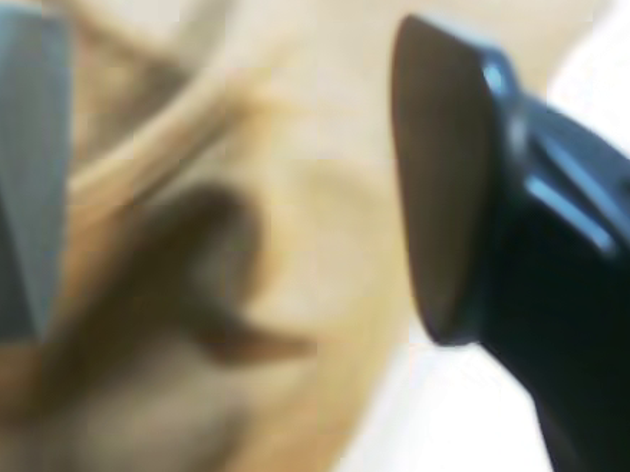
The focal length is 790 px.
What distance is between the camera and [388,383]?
196 mm

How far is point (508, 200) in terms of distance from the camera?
0.082 metres

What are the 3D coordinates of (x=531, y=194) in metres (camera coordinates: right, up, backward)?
(0.021, 0.004, -0.081)

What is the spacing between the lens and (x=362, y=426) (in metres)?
0.193

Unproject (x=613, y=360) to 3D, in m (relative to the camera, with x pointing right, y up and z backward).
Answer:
(0.026, -0.011, -0.075)

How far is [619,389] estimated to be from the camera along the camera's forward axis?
74mm

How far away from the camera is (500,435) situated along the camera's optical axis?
7.70 inches

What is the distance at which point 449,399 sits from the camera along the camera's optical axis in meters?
0.197

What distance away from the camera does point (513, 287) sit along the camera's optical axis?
0.086 m

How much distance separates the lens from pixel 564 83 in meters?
0.215

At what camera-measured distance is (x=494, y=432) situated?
0.642ft

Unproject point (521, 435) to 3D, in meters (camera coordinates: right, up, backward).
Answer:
(0.047, -0.045, -0.196)
